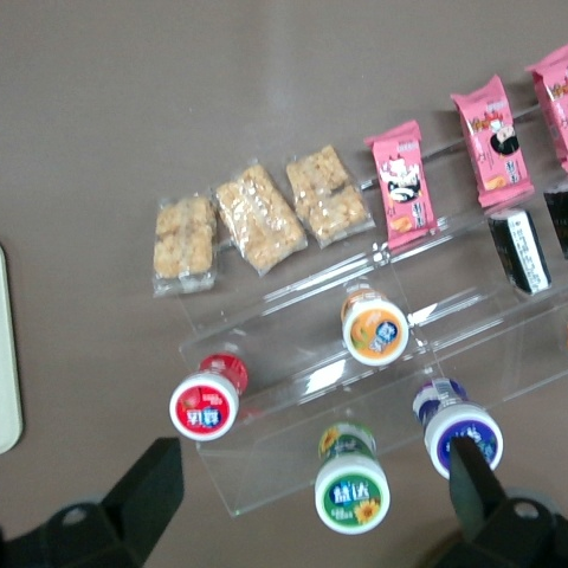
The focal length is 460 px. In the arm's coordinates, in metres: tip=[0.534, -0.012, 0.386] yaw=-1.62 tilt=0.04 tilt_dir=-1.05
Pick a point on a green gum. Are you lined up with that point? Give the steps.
Green gum: pixel (349, 481)
Where the gripper would land: (332, 293)
Gap right in the picture: about 0.011 m
Gap up in the picture: about -0.108 m
Picture right, in the arm's axes = (cos(yaw), sin(yaw)) = (cos(-1.62), sin(-1.62)) = (-0.049, -0.999)
Picture up, in the arm's axes = (-sin(yaw), cos(yaw)) = (0.999, -0.049)
Move = gap right * picture right + gap up * picture up = 0.011 * (-0.049, -0.999) + (-0.108) * (0.999, -0.049) = (-0.108, -0.006) m
Target = tip + move = (0.534, -0.012) + (-0.108, -0.006) = (0.426, -0.018) m
Distance to move = sqrt((-0.108)^2 + (-0.006)^2) = 0.108 m
Lined up (within 0.02 m)? 0.108 >= 0.02, so no
